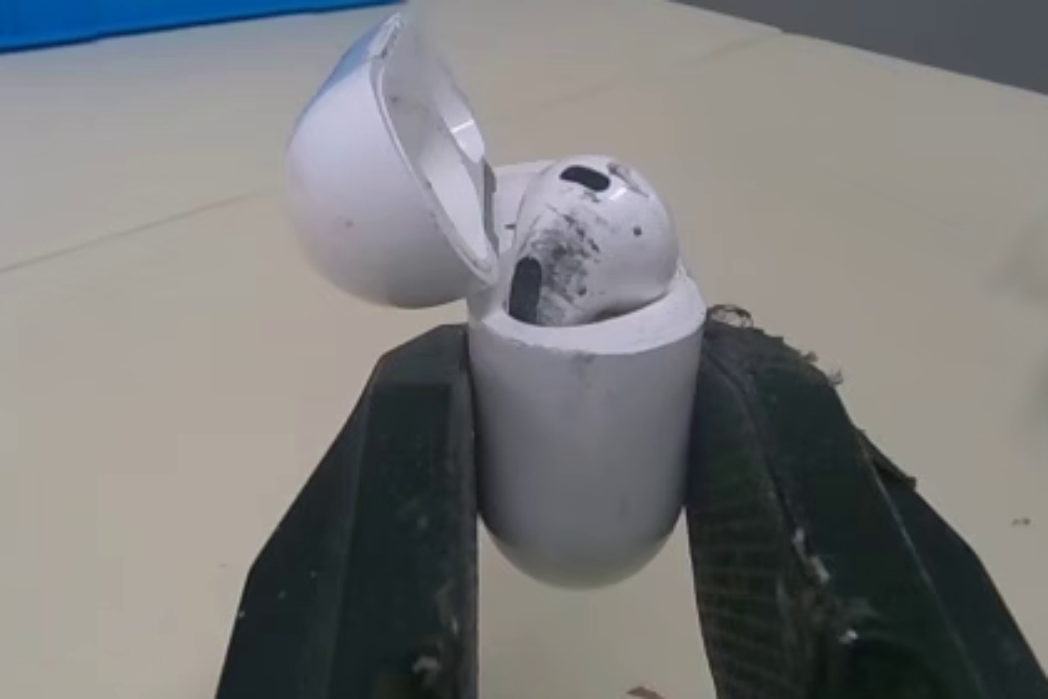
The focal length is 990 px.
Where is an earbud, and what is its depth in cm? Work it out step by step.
Location: (592, 230)
Edge pixels: (592, 156), (592, 320)
Apparent size = 320 − 156 = 164 px
Actual size ≈ 1.4 cm
Distance = focal length × actual size ÷ apparent size = 990 × 1.4 ÷ 164 = 8.5 cm
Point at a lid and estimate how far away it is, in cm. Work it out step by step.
Location: (388, 175)
Edge pixels: (293, 224), (478, 131)
Apparent size = √((478 − 293)² + (224 − 131)²) = 207 px
Actual size ≈ 1.7 cm
Distance = focal length × actual size ÷ apparent size = 990 × 1.7 ÷ 207 = 8.1 cm
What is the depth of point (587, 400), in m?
0.077
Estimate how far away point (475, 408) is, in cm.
8.2
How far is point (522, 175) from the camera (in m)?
0.082
